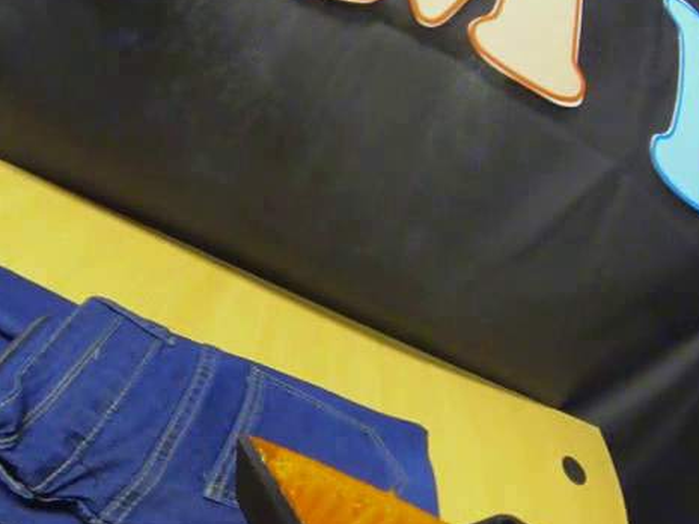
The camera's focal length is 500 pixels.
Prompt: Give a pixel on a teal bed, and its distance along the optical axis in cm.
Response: I don't see a teal bed.

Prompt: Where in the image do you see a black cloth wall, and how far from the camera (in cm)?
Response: (x=208, y=112), 43.9 centimeters

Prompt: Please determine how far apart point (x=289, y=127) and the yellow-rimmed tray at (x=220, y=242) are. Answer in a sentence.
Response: This photo doesn't show any yellow-rimmed tray.

